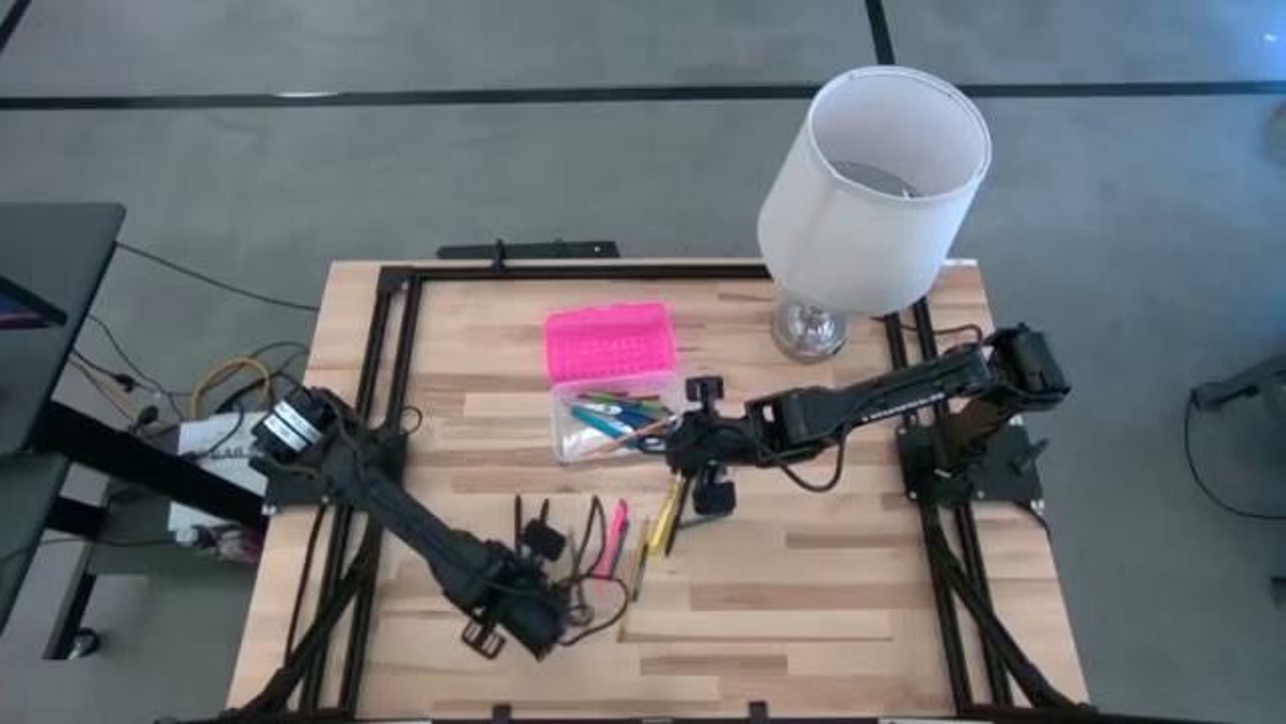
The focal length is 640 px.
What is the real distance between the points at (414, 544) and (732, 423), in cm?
36.5
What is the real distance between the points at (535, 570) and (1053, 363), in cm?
67.4
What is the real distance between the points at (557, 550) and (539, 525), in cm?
4.1
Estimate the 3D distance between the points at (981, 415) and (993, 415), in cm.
2.7
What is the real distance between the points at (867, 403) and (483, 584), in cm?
46.0
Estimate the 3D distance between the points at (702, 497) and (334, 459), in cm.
45.0
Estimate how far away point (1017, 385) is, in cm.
67.8
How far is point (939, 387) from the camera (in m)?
0.664
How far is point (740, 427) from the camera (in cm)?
73.5
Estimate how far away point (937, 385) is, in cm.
66.6
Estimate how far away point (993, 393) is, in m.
0.663
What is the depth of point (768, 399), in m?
0.754
